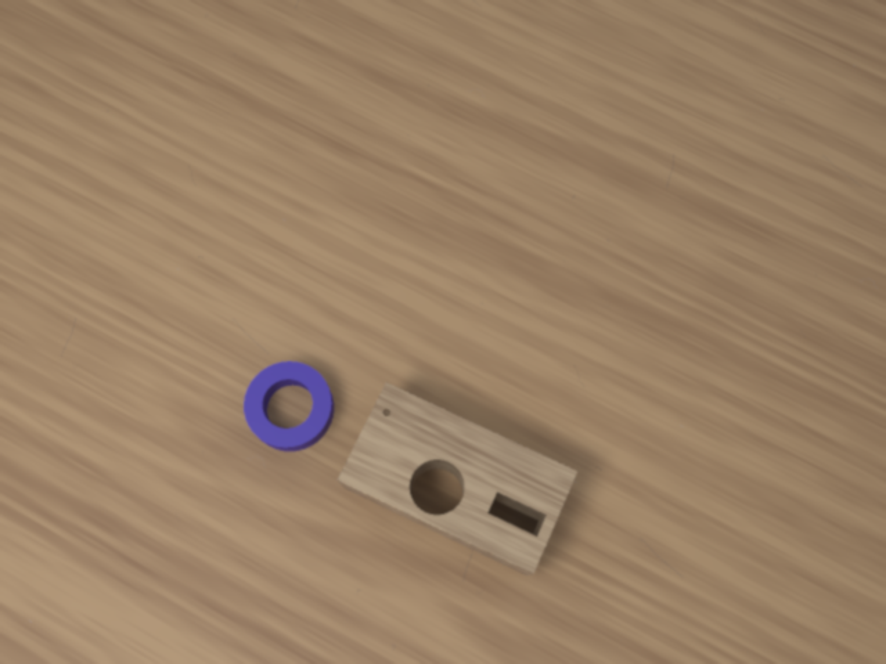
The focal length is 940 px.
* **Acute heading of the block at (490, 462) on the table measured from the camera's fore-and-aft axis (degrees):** 66 degrees
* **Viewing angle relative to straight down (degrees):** 16 degrees
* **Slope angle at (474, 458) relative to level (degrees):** 0 degrees
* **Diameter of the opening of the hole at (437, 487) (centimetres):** 3 centimeters
